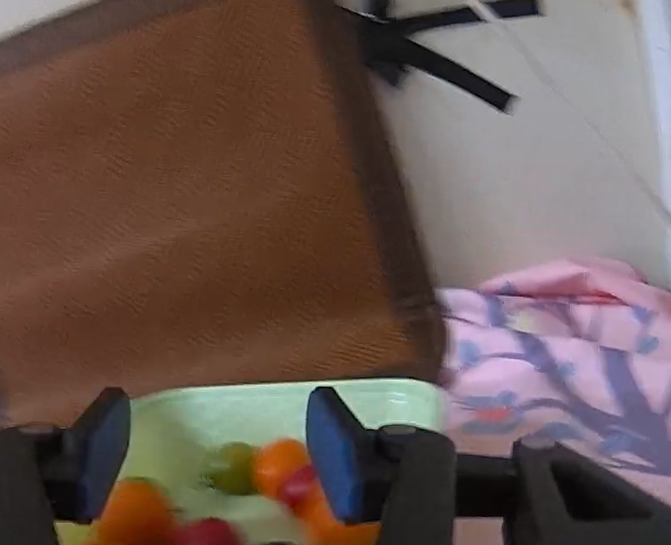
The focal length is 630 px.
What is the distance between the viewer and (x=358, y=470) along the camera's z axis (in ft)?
0.320

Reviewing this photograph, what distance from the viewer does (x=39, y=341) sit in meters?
0.455

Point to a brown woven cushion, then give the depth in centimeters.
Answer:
[162, 216], 45.0 centimeters

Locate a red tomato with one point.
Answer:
(205, 544)

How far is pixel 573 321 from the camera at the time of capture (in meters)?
0.458

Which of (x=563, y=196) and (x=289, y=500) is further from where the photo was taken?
(x=563, y=196)

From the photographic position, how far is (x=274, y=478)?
293 millimetres

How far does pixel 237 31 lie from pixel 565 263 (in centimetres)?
30.9

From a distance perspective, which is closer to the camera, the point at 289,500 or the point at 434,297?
the point at 289,500

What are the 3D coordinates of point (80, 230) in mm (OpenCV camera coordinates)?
(-188, -31, 446)

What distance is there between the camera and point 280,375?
46.1cm

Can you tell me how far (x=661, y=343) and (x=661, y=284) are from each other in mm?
162

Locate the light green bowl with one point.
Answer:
[388,393]

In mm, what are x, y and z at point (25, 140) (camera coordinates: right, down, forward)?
(-230, -100, 430)

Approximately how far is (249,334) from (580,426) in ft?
0.818

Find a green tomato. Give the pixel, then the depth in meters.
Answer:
(230, 466), 0.308 meters

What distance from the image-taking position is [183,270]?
0.457 meters

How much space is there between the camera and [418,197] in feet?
1.620

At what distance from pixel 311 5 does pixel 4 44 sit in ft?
0.779

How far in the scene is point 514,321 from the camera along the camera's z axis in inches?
17.98
